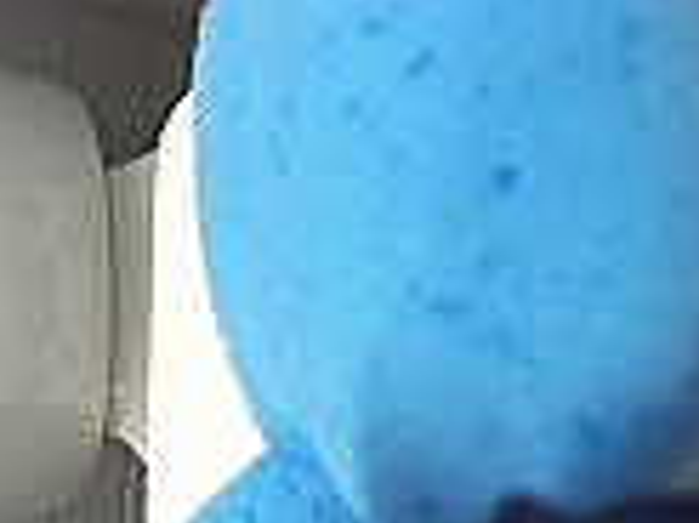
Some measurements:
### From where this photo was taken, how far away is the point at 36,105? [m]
Approximately 0.373 metres.

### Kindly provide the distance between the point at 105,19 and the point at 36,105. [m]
That's roughly 0.221 metres.

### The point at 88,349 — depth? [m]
The camera is 0.382 metres from the point at 88,349.

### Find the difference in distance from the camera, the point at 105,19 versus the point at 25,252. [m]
The point at 105,19 is farther by 0.191 metres.

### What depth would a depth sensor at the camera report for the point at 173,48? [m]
It's about 0.586 metres away.

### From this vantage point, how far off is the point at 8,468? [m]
0.371 metres or so.

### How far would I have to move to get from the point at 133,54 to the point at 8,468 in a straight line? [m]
Around 0.430 metres, point to point.

